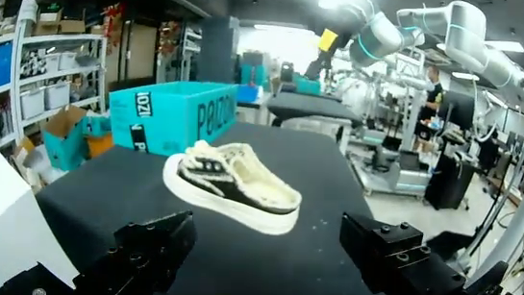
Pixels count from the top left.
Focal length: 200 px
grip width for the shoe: 116 millimetres.
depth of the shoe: 276 millimetres.
